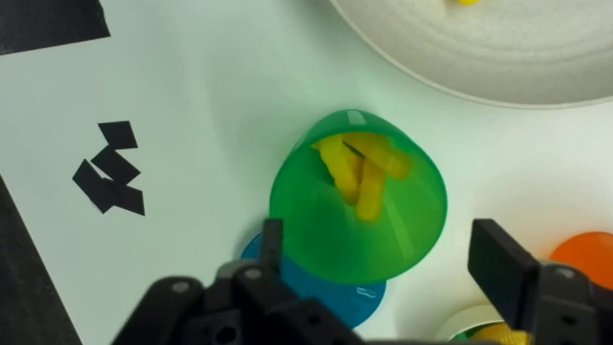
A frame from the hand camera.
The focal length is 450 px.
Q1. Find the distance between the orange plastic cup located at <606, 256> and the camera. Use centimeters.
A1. It's 26.0 cm away.

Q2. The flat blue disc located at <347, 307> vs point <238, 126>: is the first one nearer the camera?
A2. No.

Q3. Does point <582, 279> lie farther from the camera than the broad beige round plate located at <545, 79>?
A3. No.

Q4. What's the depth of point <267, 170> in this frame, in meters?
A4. Close to 0.281 m.

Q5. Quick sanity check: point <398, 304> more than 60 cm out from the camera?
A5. No.

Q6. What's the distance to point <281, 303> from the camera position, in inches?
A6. Roughly 4.0 in from the viewpoint.

